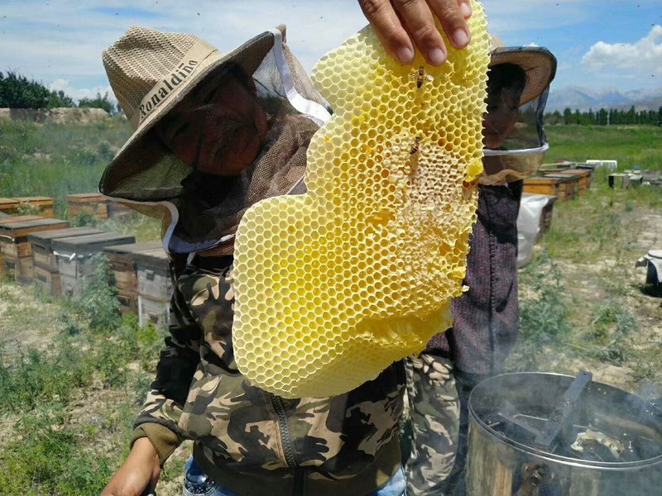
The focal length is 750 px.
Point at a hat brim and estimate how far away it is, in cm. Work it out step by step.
Pixel: (148, 140)
Edge pixels: (100, 190), (271, 31)
Size in pixels = √((271 − 100)² + (190 − 31)²) = 233 px
Physical size ≈ 39.1 cm
Depth = focal length × physical size ÷ size in pixels = 750 × 39.1 ÷ 233 = 125.9 cm
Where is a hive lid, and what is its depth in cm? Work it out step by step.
Pixel: (90, 242)
Edge pixels: (53, 247), (135, 237)
Size in pixels = √((135 − 53)² + (247 − 237)²) = 83 px
Physical size ≈ 37.9 cm
Depth = focal length × physical size ÷ size in pixels = 750 × 37.9 ÷ 83 = 342.5 cm
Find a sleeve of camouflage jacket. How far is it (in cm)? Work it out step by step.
Pixel: (171, 382)
Edge pixels: (161, 463), (175, 278)
Size in pixels = √((175 − 161)² + (463 − 278)²) = 186 px
Physical size ≈ 34.3 cm
Depth = focal length × physical size ÷ size in pixels = 750 × 34.3 ÷ 186 = 138.3 cm
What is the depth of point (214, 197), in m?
1.298
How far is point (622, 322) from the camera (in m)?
3.075
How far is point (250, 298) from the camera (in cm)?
110.1
